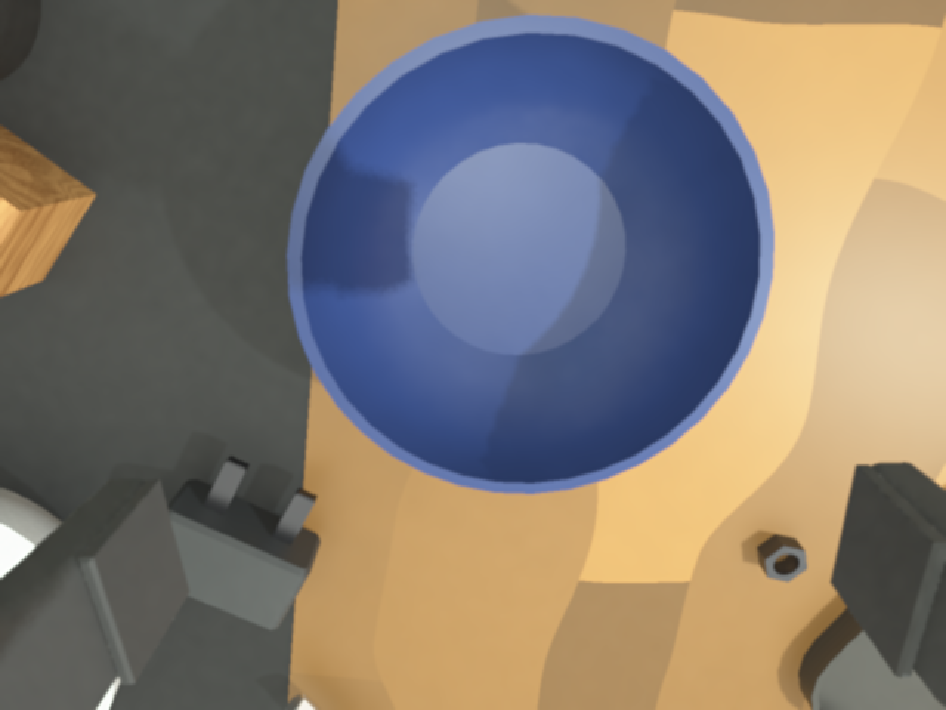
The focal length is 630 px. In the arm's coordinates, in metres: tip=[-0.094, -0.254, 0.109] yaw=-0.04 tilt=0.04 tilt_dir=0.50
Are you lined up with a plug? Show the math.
Plug: at (243, 548)
Where the gripper would land: (486, 351)
Error right in the picture ≈ -0.074 m
Error up in the picture ≈ -0.052 m
Picture right, in the arm's axes = (cos(yaw), sin(yaw)) = (cos(-0.04), sin(-0.04)) = (0.999, -0.040)
Picture up, in the arm's axes = (-sin(yaw), cos(yaw)) = (0.040, 0.999)
Move = error right × picture right + error up × picture up = -0.074 × (0.999, -0.040) + (-0.052) × (0.040, 0.999) = (-0.076, -0.049) m
Goal = tip + move = (-0.094, -0.254) + (-0.076, -0.049) = (-0.170, -0.303) m
Distance to move = √((-0.076)² + (-0.049)²) = 0.090 m
Lined up (within 0.02 m)? 0.090 ≥ 0.02, so no
